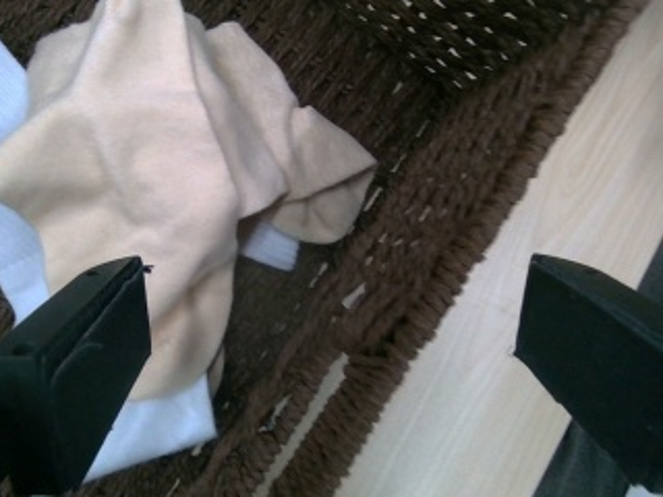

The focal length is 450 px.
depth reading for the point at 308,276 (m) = 0.227
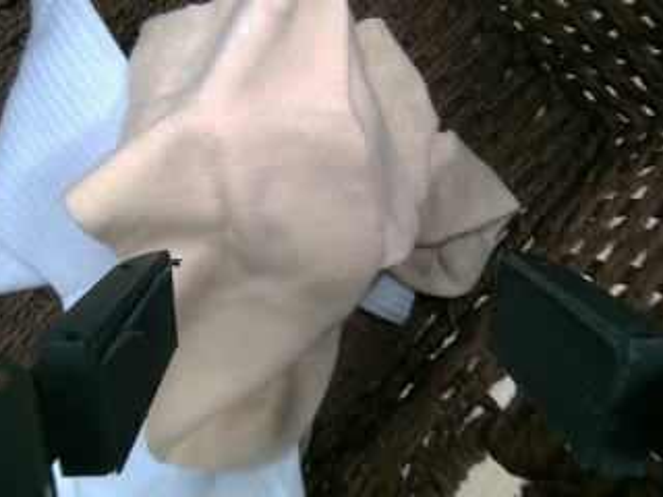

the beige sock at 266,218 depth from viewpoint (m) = 0.122
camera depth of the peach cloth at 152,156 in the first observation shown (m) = 0.152
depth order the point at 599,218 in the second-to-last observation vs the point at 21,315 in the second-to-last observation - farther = point at 599,218 in the second-to-last observation
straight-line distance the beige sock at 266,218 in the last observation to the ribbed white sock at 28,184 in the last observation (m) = 0.079
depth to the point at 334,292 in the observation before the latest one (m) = 0.180
